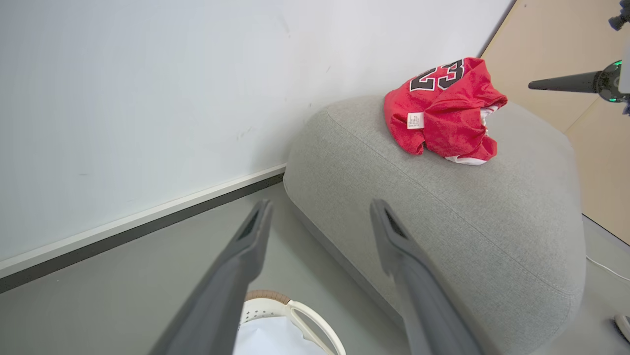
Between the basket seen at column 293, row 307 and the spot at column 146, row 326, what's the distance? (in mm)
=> I'd say 269 mm.
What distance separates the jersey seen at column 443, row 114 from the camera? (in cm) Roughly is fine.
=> About 39 cm.
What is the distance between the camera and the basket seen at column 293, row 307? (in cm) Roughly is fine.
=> I'd say 36 cm.
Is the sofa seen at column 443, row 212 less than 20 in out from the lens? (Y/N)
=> Y
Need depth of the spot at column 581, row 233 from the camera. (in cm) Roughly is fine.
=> It's roughly 38 cm from the lens.
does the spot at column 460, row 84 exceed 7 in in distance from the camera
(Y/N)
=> Y
